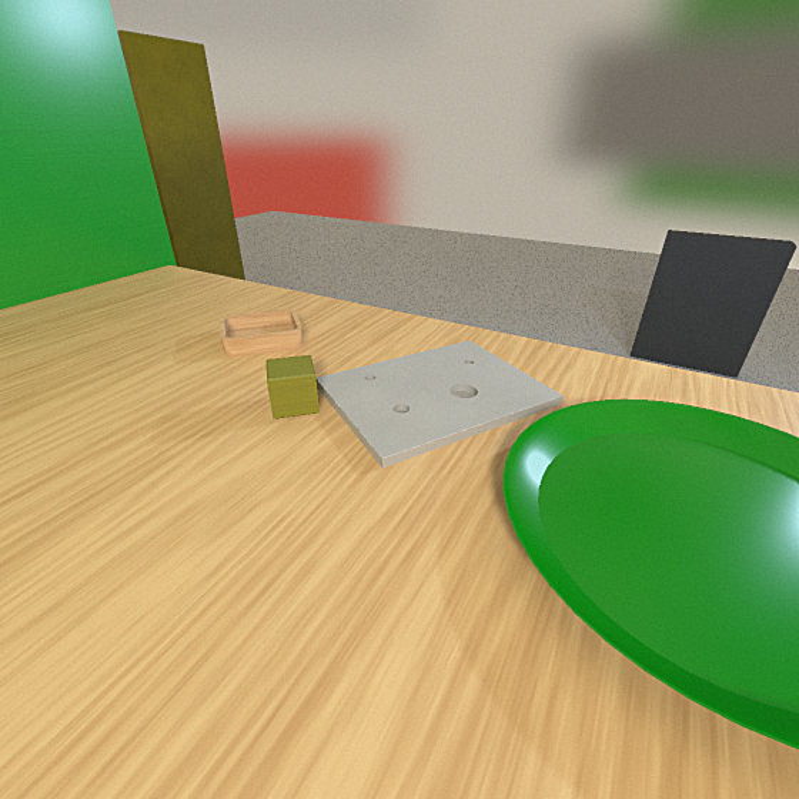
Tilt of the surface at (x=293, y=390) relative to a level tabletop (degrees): 90
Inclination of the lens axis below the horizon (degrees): 32
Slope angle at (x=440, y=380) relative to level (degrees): 0
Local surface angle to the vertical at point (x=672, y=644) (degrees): 90
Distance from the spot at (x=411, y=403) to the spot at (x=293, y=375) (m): 0.10
